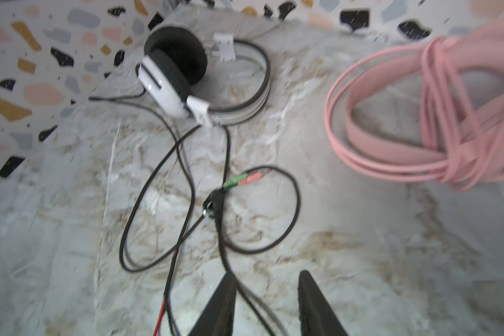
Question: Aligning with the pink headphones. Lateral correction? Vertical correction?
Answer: Translate 19.1 cm to the right and 3.6 cm up.

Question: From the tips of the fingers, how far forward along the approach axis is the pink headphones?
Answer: I'd say 9.0 cm.

